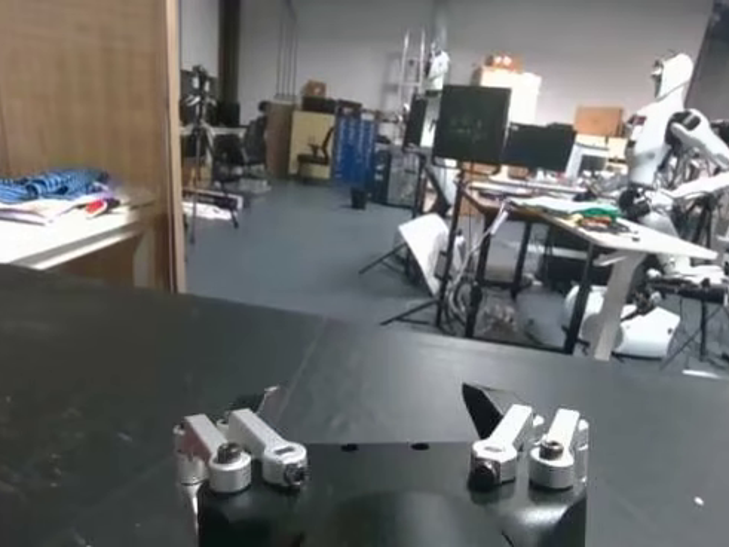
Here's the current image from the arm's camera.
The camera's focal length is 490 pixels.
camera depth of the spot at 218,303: 65.4 centimetres
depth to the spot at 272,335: 58.5 centimetres
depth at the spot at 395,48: 662.1 centimetres
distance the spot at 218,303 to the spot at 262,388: 21.7 centimetres
